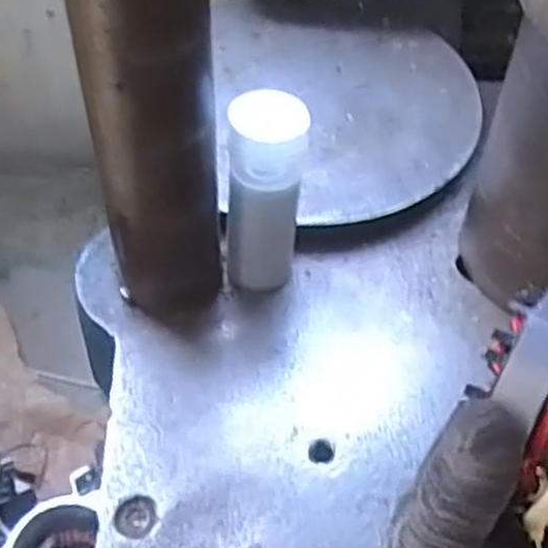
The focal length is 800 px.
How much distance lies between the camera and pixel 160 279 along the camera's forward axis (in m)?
0.477

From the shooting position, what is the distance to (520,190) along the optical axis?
439 mm

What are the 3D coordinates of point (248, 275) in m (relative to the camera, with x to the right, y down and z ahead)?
(-0.016, 0.001, 0.490)

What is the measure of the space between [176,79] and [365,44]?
309 mm

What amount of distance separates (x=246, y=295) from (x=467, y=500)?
274 mm

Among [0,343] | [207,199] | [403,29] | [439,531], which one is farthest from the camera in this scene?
[0,343]

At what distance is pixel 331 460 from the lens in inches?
16.98

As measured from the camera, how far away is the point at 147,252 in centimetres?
46.0

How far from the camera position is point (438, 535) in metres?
0.252

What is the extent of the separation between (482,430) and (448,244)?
11.88 inches

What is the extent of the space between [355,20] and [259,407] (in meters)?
0.362

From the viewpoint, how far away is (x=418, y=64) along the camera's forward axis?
0.622 m

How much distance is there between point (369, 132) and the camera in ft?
1.876

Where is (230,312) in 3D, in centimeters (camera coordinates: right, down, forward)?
(-2.7, 2.4, 49.6)

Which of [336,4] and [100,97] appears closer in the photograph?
[100,97]

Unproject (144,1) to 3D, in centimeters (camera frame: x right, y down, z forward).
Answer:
(-5.3, -11.1, 32.3)

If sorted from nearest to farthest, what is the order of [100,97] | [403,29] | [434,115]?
[100,97]
[434,115]
[403,29]

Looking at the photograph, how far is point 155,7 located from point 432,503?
0.220m

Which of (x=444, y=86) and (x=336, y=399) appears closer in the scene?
(x=336, y=399)

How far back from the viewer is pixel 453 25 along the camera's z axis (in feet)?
2.391

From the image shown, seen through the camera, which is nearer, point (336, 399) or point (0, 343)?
point (336, 399)

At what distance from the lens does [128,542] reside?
40.2cm

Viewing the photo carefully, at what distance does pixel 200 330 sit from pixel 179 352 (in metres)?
0.019
